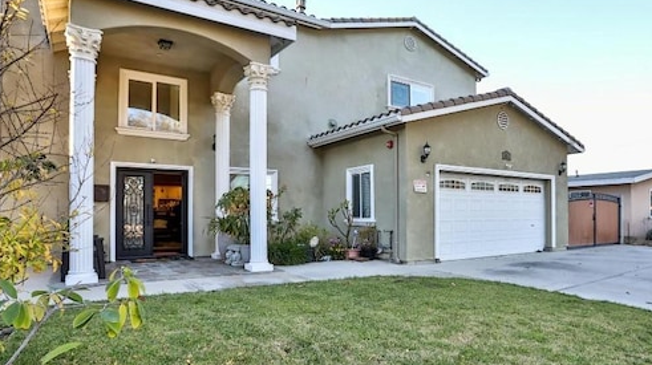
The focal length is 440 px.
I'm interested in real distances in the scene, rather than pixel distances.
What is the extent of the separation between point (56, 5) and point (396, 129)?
21.9 ft

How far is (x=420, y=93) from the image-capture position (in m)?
14.8

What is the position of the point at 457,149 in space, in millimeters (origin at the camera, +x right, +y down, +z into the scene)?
(3271, -821, 10652)

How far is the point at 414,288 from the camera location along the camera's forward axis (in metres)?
6.67

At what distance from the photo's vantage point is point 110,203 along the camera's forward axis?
33.7 feet

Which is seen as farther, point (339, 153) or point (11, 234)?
point (339, 153)

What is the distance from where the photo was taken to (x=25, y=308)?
1377mm

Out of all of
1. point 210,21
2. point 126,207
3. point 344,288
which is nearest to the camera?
point 344,288

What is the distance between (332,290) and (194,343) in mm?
2868

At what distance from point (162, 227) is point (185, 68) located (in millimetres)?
4127

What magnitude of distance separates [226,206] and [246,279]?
8.63 feet

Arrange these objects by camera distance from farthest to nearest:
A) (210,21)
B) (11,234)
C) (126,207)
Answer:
(126,207)
(210,21)
(11,234)

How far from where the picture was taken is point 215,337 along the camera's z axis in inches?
165

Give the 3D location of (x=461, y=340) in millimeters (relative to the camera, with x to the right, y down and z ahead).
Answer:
(1293, 1507, 4012)

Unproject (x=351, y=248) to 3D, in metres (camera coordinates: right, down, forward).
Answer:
(0.64, 1.66, 10.82)

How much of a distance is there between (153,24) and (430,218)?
6800 mm

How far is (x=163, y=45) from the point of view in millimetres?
9271

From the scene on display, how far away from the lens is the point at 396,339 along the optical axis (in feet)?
13.4

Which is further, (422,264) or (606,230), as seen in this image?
(606,230)

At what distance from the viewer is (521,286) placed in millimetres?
6985

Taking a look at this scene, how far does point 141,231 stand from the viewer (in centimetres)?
1069

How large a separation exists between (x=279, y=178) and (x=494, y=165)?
5788 mm

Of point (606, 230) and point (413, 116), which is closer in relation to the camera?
point (413, 116)
